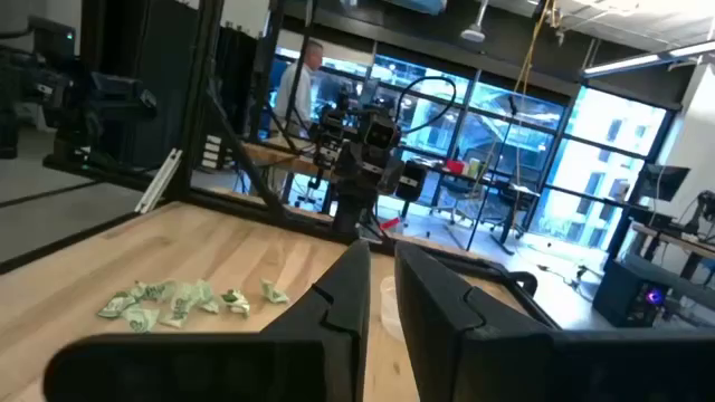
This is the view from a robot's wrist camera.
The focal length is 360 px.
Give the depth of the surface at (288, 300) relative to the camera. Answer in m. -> Around 0.493 m.
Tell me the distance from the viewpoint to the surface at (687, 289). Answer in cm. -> Around 277.9 cm.
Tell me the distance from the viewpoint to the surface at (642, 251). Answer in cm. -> Around 333.3 cm.
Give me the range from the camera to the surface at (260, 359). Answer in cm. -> Around 3.6 cm.
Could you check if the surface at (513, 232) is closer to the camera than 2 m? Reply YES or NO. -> NO.
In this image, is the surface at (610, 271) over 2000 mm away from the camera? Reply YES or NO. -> YES.
